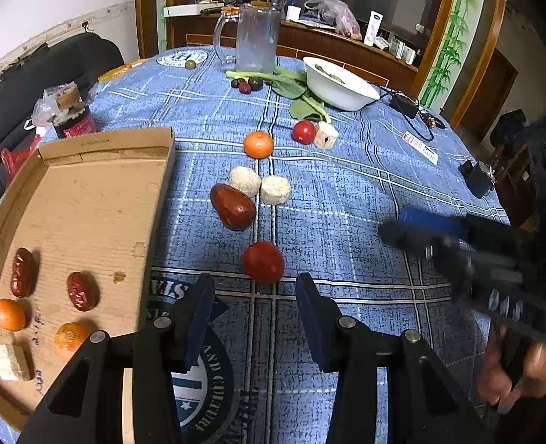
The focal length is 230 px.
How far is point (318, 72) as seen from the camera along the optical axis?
0.955 feet

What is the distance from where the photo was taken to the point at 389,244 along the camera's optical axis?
0.13m

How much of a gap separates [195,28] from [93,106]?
2.935 feet

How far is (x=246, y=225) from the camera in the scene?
179 millimetres

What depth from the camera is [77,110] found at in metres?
0.18

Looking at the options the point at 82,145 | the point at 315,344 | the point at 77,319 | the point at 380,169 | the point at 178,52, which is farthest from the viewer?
the point at 178,52

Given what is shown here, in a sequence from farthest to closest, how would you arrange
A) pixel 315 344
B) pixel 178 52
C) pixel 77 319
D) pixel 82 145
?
pixel 178 52 → pixel 82 145 → pixel 77 319 → pixel 315 344

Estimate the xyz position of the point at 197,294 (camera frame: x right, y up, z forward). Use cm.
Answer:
(-3.3, -3.2, 9.3)

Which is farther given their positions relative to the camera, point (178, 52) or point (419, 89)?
point (419, 89)

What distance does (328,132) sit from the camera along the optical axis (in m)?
0.26

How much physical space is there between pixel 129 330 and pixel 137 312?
3.6 centimetres

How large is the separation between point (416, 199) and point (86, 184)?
40.1cm

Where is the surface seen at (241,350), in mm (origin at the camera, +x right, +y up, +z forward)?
(-20, -88, 137)

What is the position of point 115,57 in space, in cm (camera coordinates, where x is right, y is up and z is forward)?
(-82.3, 89.6, 75.7)

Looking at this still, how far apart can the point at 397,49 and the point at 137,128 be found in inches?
37.98

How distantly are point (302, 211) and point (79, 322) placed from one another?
8.56 inches

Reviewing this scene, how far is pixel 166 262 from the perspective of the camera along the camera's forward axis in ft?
0.53

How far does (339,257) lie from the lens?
0.628 feet

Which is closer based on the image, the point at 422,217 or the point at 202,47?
the point at 422,217

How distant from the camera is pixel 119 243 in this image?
157 mm

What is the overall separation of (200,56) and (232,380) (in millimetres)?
602

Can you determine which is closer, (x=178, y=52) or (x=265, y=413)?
(x=265, y=413)

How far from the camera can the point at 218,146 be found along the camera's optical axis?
9.67 inches
